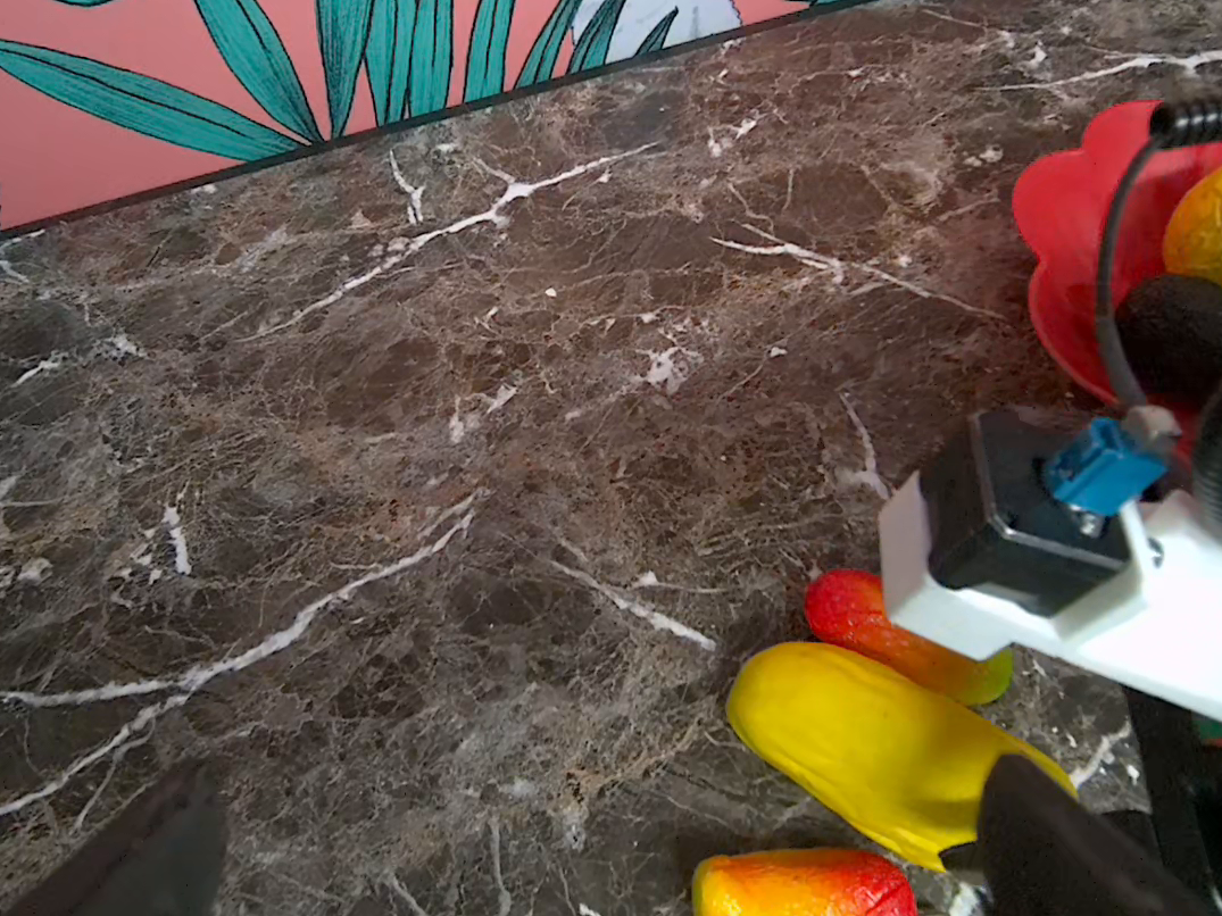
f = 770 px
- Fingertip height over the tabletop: 10 in
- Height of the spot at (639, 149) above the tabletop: 0 in
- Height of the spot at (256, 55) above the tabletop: 3 in
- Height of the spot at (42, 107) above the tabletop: 3 in
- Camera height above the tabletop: 14 in
